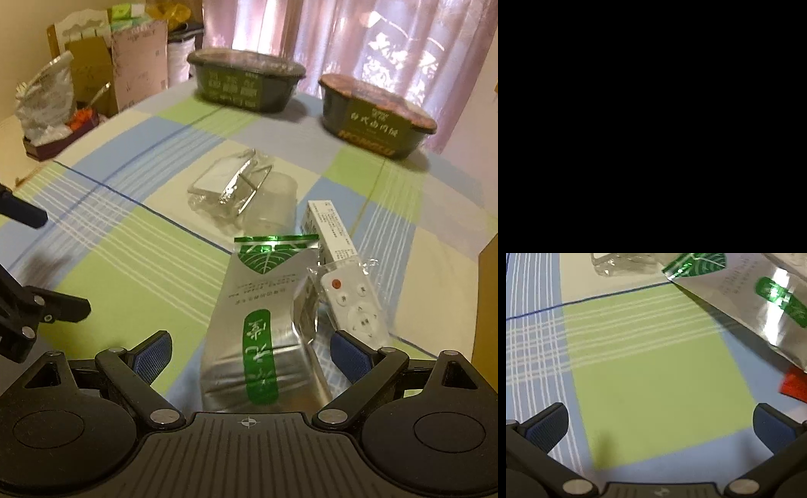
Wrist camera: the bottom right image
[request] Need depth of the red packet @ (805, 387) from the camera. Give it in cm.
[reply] 23.9 cm
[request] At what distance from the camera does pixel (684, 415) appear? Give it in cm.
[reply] 23.7 cm
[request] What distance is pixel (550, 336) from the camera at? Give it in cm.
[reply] 26.6 cm
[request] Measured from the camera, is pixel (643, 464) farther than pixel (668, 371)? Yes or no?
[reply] no
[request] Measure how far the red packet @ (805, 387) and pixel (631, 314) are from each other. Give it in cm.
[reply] 18.5 cm
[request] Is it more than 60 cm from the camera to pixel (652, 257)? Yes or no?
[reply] no
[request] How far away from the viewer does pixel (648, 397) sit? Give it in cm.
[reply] 24.4 cm
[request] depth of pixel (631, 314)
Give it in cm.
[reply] 28.0 cm
